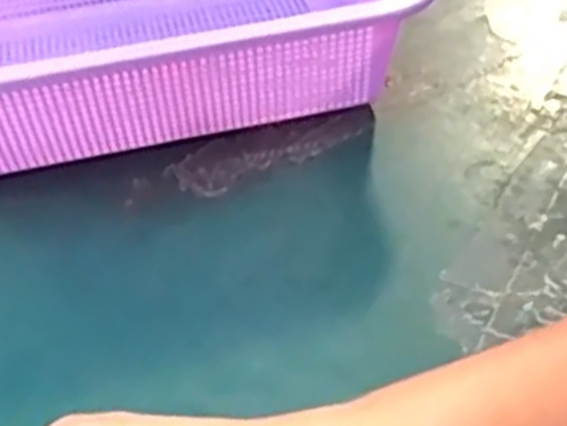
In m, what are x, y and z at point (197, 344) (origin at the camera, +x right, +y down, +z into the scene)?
(-0.033, 0.051, 0.365)

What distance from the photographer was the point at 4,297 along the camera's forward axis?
1.269 feet

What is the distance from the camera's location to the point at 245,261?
395 mm

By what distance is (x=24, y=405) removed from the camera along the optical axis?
349 mm

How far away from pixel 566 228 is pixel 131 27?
28.4 centimetres

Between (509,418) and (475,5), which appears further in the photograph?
(475,5)

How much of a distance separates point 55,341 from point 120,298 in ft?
0.10

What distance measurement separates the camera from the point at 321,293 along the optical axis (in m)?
0.38

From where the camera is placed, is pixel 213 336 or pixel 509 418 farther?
pixel 213 336

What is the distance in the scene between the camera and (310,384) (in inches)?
13.58

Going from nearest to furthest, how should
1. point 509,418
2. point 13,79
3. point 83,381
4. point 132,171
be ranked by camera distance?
1. point 509,418
2. point 83,381
3. point 13,79
4. point 132,171

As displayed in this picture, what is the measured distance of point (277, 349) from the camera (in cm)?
35.9

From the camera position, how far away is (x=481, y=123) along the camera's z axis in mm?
458

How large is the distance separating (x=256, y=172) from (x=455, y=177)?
93 millimetres

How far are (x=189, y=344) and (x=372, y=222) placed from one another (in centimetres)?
9.7

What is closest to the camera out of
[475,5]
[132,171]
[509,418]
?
[509,418]

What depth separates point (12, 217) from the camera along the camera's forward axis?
0.42 meters

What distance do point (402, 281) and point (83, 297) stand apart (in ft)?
0.43

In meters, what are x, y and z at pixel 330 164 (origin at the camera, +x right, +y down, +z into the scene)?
(0.022, -0.023, 0.439)

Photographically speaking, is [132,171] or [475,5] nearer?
[132,171]

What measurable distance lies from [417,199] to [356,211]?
0.094 ft

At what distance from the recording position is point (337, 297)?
377 mm

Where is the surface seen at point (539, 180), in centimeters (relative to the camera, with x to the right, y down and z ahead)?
(11.6, -1.5, 41.8)
